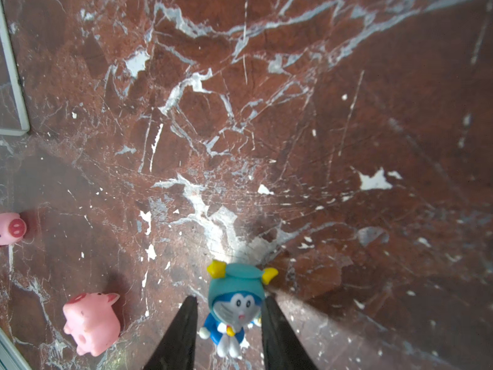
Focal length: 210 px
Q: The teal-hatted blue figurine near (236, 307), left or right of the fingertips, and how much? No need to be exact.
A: Right 5 millimeters.
